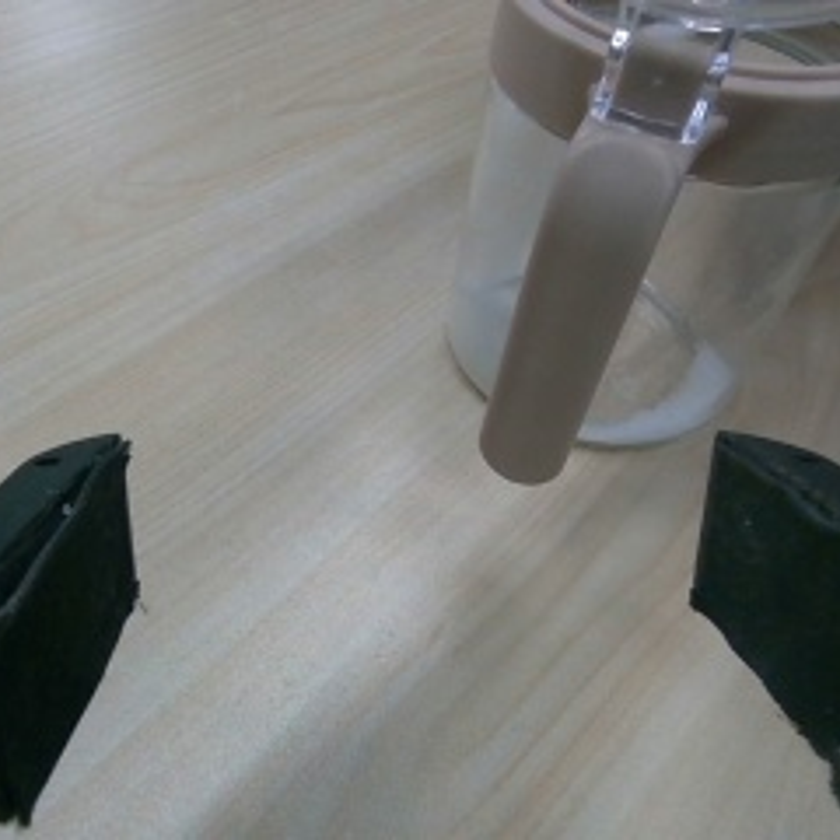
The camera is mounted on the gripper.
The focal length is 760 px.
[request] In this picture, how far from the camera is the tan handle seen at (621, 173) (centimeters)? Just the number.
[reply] 11.0
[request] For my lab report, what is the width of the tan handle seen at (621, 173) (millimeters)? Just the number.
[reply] 17
